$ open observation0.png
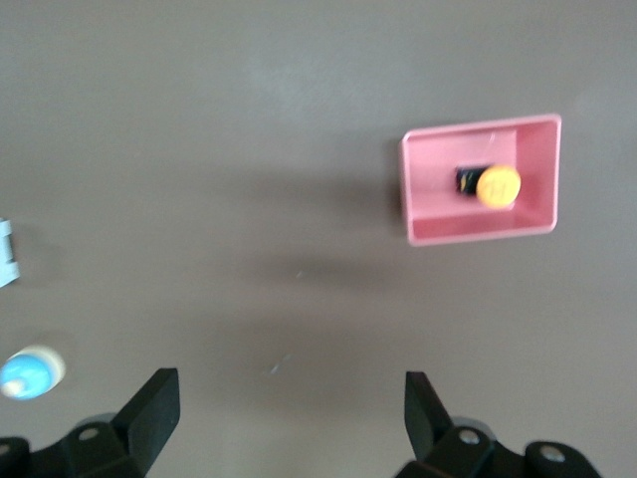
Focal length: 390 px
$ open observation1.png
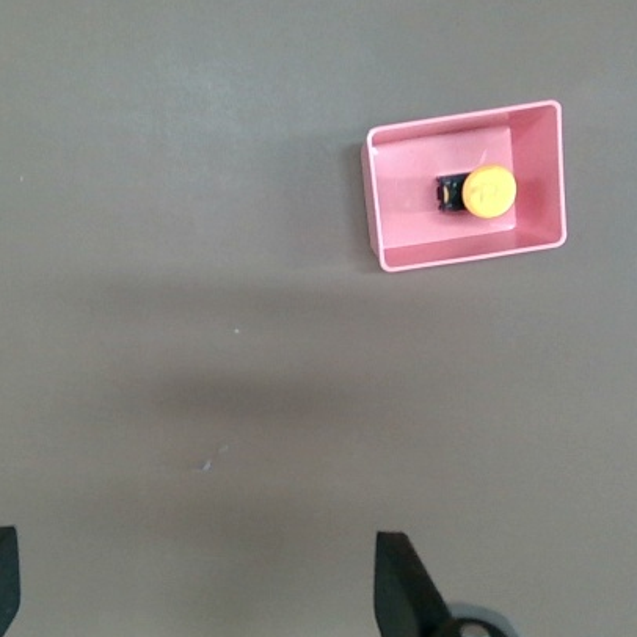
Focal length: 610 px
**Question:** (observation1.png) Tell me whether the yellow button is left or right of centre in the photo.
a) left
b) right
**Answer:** b

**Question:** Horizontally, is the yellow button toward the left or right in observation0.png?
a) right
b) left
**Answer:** a

